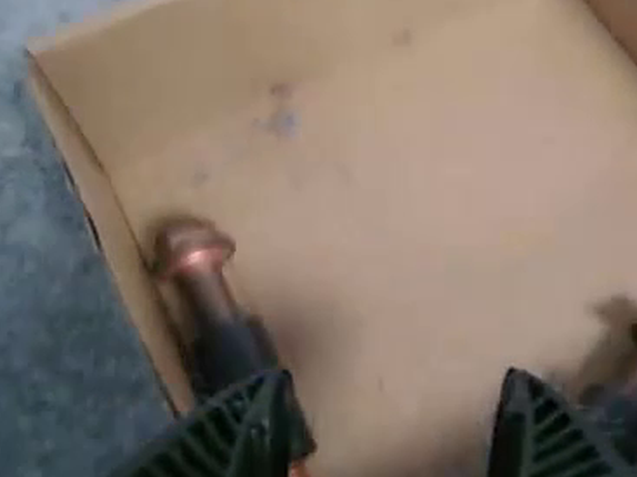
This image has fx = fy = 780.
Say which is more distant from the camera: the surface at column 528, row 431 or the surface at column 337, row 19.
The surface at column 337, row 19
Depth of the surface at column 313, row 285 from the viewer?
20.3 centimetres
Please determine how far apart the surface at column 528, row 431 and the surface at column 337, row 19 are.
14.2 centimetres
